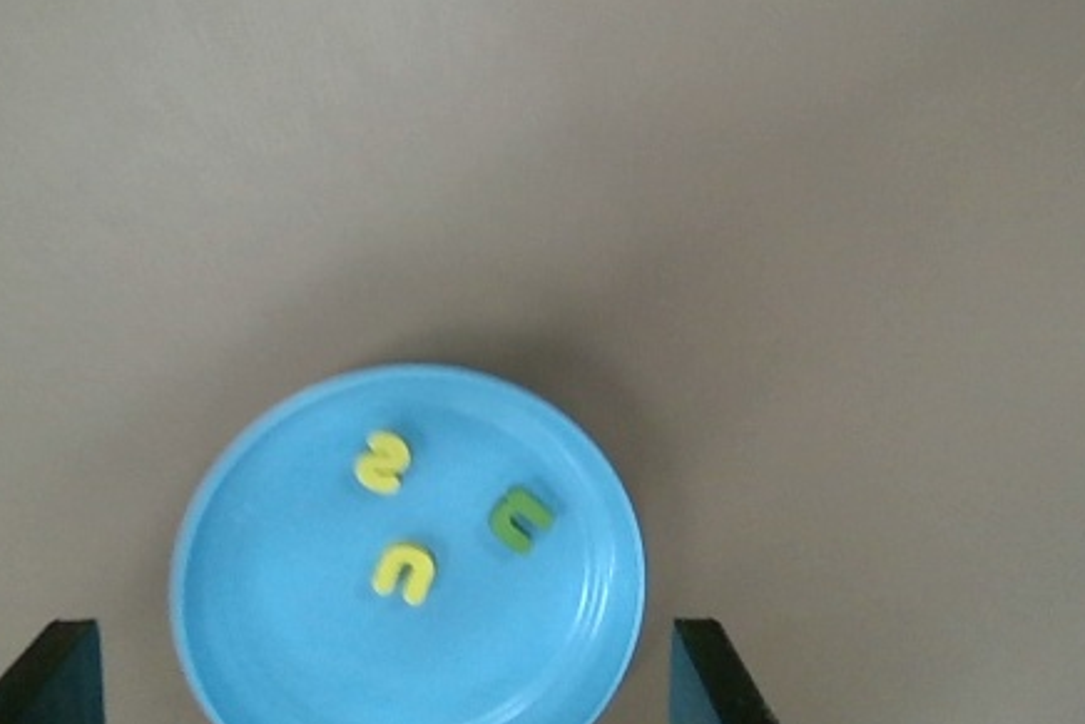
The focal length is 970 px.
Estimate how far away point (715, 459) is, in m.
0.436
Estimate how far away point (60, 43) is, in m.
0.387
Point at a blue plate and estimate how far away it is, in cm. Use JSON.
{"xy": [379, 700], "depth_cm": 43.1}
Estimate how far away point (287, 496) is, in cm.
41.5
